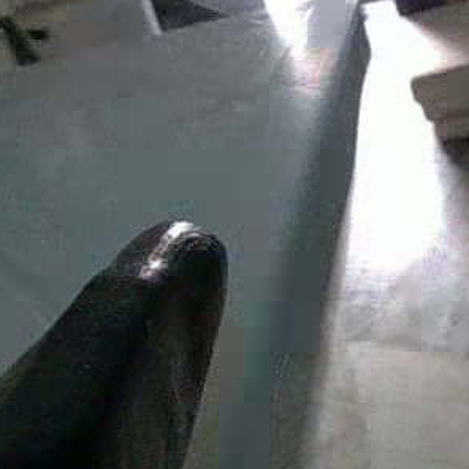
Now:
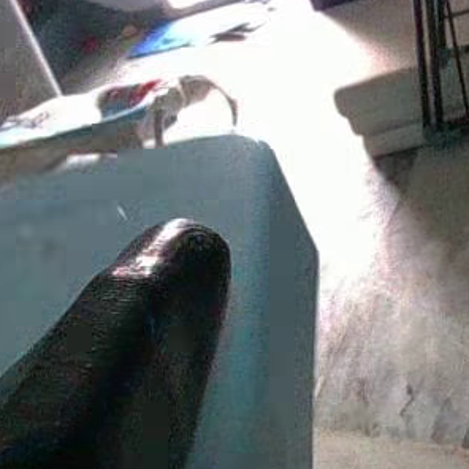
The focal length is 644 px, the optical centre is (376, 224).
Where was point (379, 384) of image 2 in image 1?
[428, 313]
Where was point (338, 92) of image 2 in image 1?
[414, 81]
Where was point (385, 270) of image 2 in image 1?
[443, 228]
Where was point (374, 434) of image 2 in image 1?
[422, 349]
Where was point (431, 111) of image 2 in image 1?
out of view
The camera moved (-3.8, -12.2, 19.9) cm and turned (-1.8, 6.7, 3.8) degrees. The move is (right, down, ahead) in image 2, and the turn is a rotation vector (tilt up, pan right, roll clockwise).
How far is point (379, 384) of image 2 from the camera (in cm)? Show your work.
In image 1: (428, 313)
Lens distortion: small
Without the rotation = (428, 313) rotated by (1.8, -6.7, -3.8) degrees = (358, 291)
Shift in y = 291 - 384 = -93 px
Pixels from centre = 291 - 224 = 67 px
Depth = (focal length · move down - pixels from centre · move ahead) / shift = (644 · (-12.2) - 67 · 19.9) / (-93) = (-7856.8 - 1333.3) / (-93) = -9190.1 / (-93) = 98.8 cm
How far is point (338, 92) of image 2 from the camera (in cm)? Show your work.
In image 1: (414, 81)
Lens distortion: small
Without the rotation = (414, 81) rotated by (1.8, -6.7, -3.8) degrees = (328, 60)
Shift in y = 60 - 92 = -32 px
Pixels from centre = 60 - 224 = -164 px
Depth = (focal length · move down - pixels from centre · move ahead) / shift = (644 · (-12.2) - (-164) · 19.9) / (-32) = (-7856.8 - (-3263.6)) / (-32) = -4593.2 / (-32) = 143.5 cm
